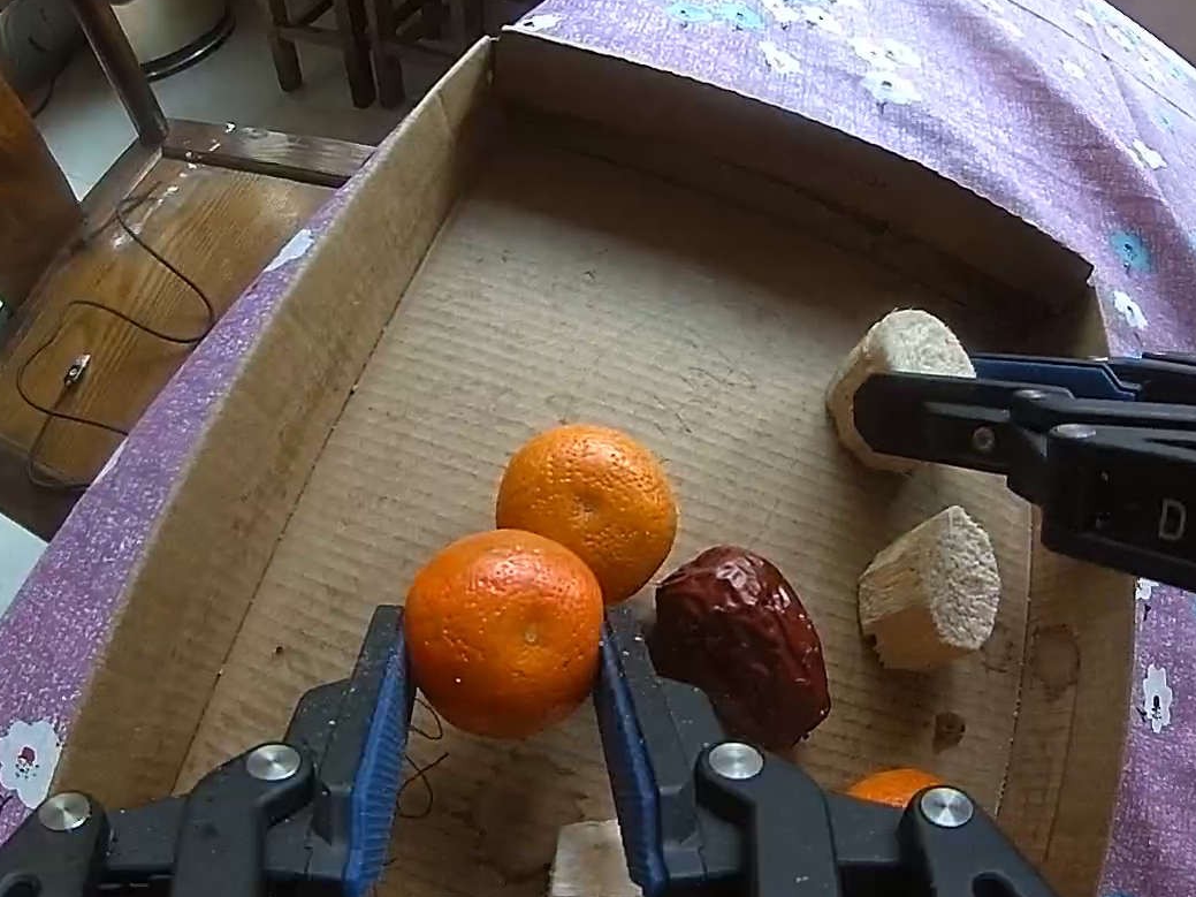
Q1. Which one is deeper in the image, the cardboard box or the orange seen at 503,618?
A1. cardboard box

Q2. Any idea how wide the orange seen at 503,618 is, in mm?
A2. 31

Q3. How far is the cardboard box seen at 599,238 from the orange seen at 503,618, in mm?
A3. 124

